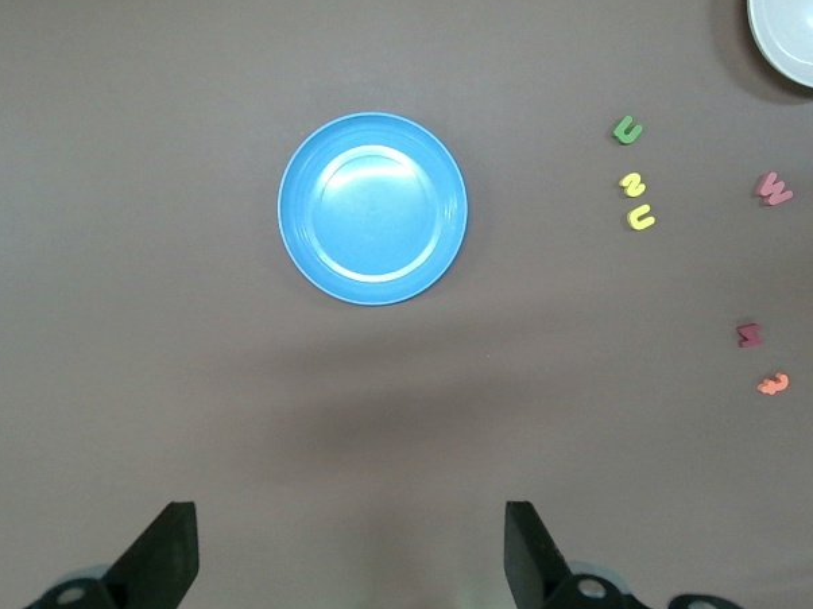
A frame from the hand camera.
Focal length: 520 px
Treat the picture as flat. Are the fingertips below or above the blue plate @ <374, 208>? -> below
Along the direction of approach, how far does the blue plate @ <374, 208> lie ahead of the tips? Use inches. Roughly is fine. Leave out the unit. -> 16
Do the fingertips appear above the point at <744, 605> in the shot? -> yes
